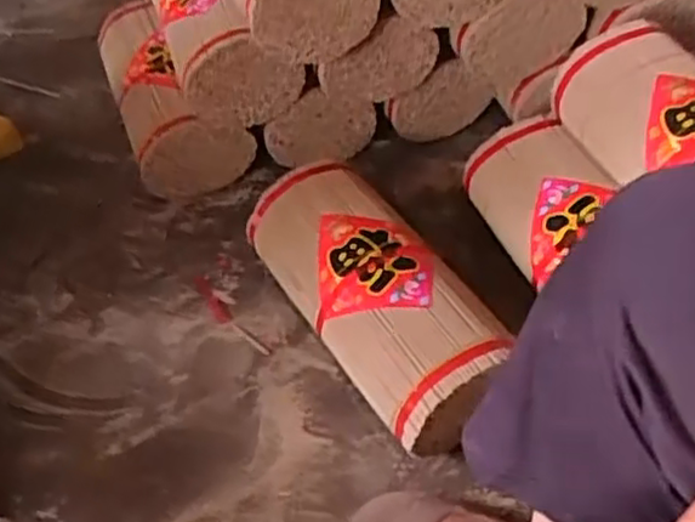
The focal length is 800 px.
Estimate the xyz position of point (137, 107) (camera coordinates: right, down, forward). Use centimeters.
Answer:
(-27.3, -19.9, 101.5)

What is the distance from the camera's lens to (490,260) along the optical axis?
0.96 meters

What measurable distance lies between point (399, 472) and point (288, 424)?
11.9cm

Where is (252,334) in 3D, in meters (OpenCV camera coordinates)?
(-0.103, 0.079, 0.864)

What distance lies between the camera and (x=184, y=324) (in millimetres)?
868

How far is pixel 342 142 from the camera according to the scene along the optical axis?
104.9 centimetres

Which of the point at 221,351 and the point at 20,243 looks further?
the point at 20,243

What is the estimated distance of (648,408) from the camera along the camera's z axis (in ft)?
1.12

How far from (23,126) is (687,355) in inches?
40.48

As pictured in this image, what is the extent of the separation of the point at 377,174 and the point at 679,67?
1.372 ft

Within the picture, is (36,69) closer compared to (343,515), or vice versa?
(343,515)

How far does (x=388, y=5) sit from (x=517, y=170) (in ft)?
0.75

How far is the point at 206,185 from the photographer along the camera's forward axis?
101.2 cm

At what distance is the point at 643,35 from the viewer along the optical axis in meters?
0.84

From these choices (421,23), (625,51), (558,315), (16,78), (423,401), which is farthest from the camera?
(16,78)

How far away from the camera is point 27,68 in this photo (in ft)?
4.07

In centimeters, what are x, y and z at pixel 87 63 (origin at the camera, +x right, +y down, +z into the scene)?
(-42.4, -32.1, 126.3)

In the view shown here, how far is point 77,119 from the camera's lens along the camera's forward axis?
1.15 m

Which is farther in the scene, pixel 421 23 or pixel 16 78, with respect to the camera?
pixel 16 78

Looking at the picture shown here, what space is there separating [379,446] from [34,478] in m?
0.33

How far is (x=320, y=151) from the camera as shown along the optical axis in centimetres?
104.8

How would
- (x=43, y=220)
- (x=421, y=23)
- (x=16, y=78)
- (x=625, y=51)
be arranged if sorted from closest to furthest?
(x=625, y=51), (x=421, y=23), (x=43, y=220), (x=16, y=78)

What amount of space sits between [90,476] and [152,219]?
0.37 metres
